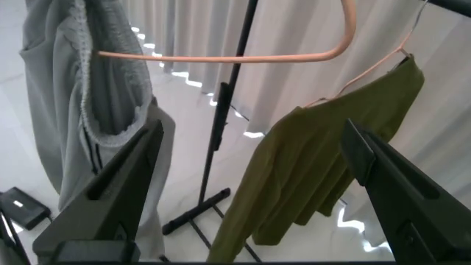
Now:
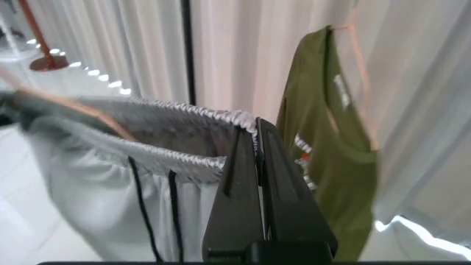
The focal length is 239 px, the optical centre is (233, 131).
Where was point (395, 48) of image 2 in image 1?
[438, 80]
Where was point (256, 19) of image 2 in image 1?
[307, 17]
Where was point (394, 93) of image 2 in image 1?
[422, 123]
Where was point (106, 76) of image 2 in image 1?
[143, 35]
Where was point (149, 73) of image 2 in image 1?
[186, 43]
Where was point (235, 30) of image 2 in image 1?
[283, 22]
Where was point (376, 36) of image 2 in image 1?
[422, 63]
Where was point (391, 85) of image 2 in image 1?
[422, 115]
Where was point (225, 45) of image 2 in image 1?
[269, 34]
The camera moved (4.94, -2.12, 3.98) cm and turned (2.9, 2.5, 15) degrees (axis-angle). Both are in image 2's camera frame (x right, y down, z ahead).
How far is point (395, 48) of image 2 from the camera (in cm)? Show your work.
Same point in image 1: (438, 80)
Lens distortion: small
With the camera's turn undone = (438, 80) rotated by (-2.9, -2.5, -15) degrees = (400, 47)
Shift in x = 400 - 395 = 5 px, too small to triangulate
Depth ≈ 89.4 cm
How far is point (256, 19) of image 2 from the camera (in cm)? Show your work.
Same point in image 1: (307, 17)
Lens distortion: small
With the camera's turn undone = (307, 17) rotated by (-2.9, -2.5, -15) degrees = (265, 19)
Shift in x = 265 - 256 = 9 px, too small to triangulate
Depth ≈ 120.0 cm
